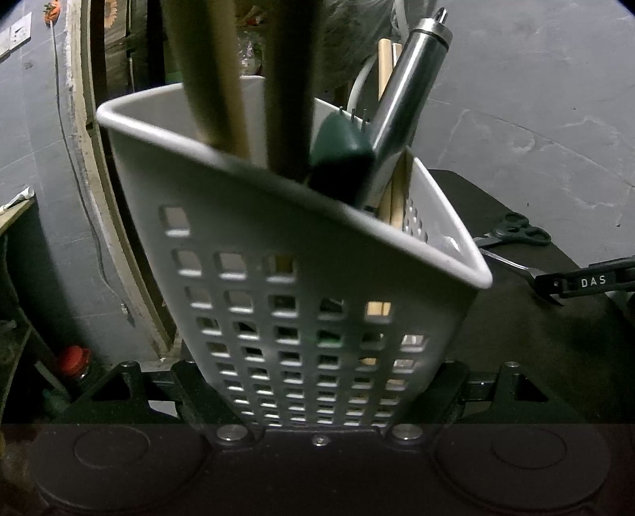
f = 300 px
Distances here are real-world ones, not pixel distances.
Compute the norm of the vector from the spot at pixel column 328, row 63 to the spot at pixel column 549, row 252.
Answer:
Close to 55.3 centimeters.
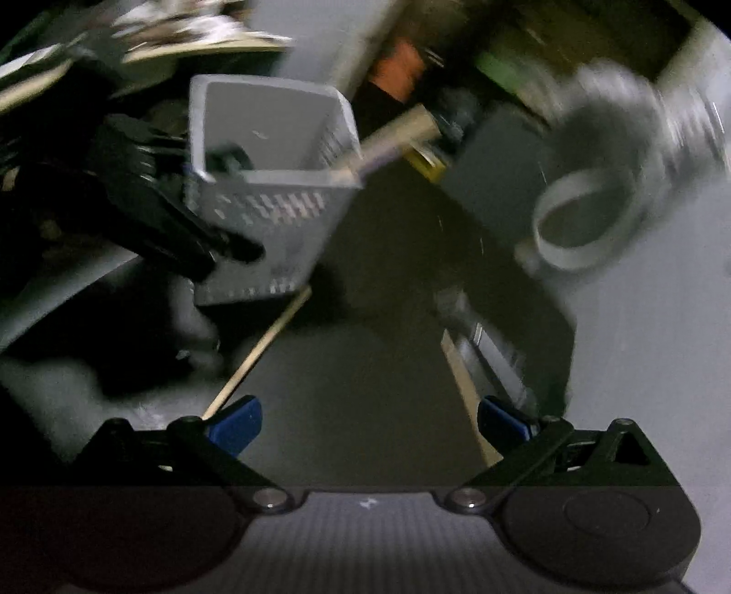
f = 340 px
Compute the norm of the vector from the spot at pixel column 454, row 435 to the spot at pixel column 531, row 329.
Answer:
Close to 24.6 centimeters.
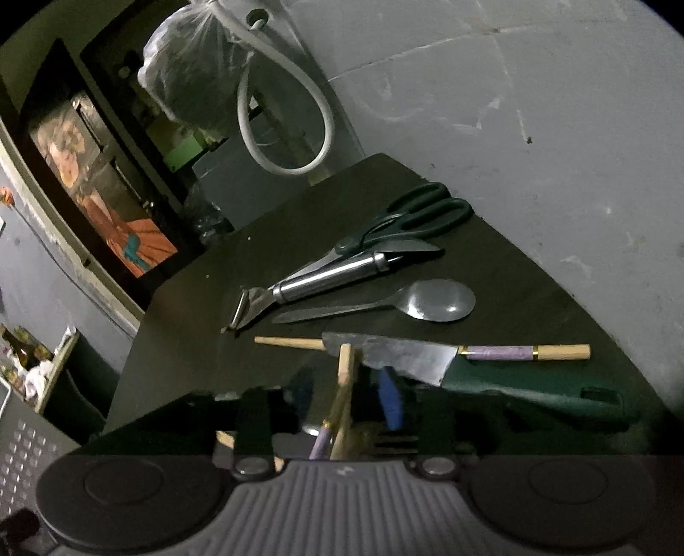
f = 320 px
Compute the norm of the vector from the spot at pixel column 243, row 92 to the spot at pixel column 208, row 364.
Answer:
Close to 48.6 centimeters.
